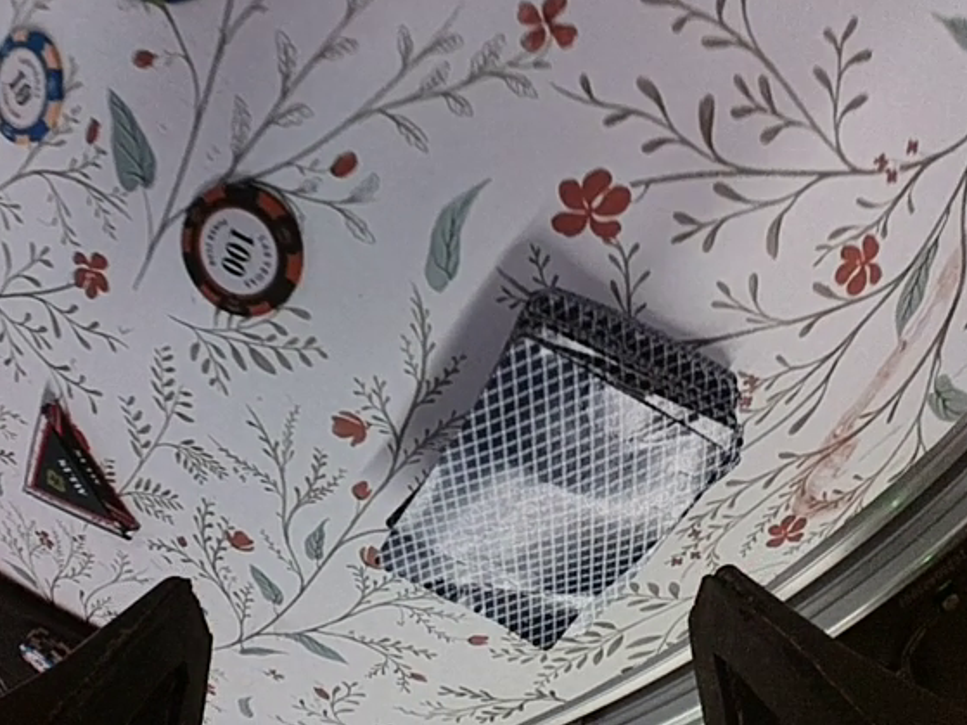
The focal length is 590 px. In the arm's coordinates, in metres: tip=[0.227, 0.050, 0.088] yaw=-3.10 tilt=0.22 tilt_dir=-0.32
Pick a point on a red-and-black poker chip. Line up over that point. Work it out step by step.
Red-and-black poker chip: at (241, 232)
Where the gripper would land: (490, 452)
Offset right in the image ~ -0.072 m
Offset up in the image ~ 0.048 m
Image right, in the arm's axes = (cos(yaw), sin(yaw)) = (cos(-3.10), sin(-3.10)) = (-0.999, -0.042)
Image up, in the arm's axes = (-sin(yaw), cos(yaw)) = (0.042, -0.999)
Move = offset right * image right + offset up * image up = -0.072 * (-0.999, -0.042) + 0.048 * (0.042, -0.999) = (0.074, -0.045) m
Goal = tip + move = (0.227, 0.050) + (0.074, -0.045) = (0.301, 0.005) m
Distance to move = sqrt(0.074**2 + (-0.045)**2) = 0.087 m
Lined up before the move (within 0.02 m)? 0.087 >= 0.02, so no
